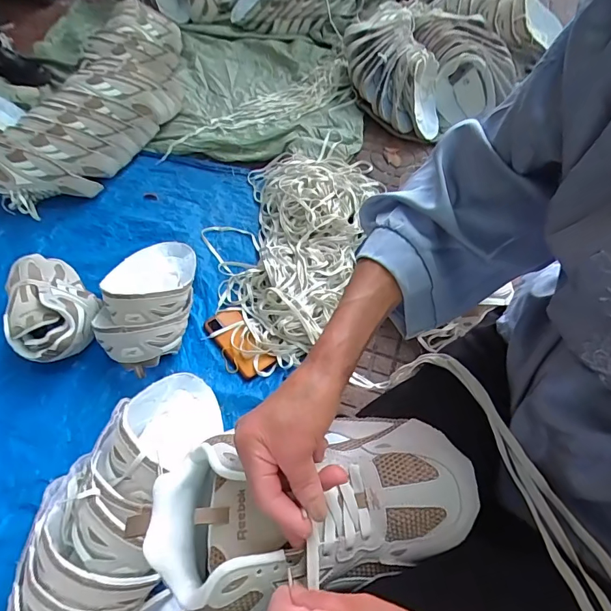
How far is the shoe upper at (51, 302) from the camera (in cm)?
82.1
